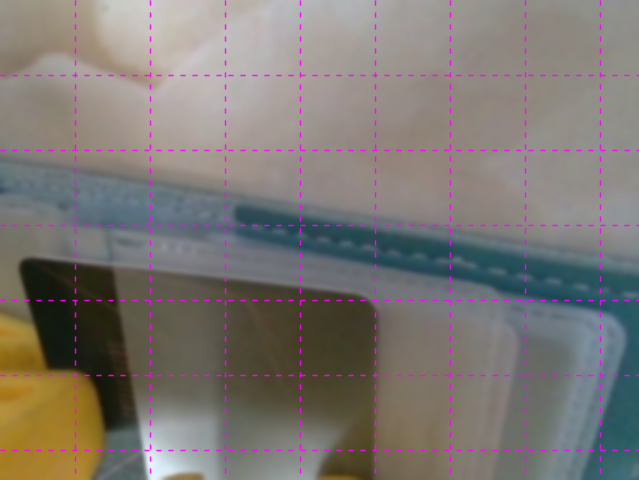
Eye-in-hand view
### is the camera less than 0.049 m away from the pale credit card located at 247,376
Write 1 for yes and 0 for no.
0

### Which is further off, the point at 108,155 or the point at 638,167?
the point at 108,155

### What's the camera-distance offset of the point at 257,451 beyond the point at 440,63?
0.025 m

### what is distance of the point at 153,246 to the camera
0.086 m

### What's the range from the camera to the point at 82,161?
0.089 m

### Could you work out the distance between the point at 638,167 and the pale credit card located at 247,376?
0.056 m

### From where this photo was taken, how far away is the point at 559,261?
0.072 m

